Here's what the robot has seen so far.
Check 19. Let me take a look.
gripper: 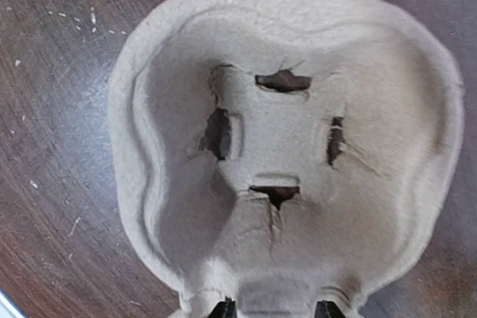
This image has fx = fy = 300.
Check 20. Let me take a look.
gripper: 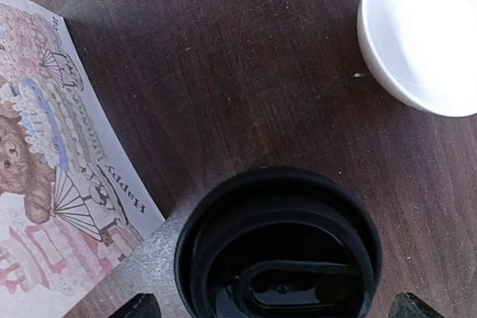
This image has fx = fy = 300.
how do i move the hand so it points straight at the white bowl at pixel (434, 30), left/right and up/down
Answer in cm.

11.4 to the right and 9.6 up

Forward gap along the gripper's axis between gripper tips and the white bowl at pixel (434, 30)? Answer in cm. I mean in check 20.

13.7

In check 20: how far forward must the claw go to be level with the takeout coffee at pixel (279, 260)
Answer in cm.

1.9

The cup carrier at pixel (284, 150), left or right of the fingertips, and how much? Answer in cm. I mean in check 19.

0.4 to the right

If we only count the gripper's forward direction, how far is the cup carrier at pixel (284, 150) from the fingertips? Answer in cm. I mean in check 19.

5.4

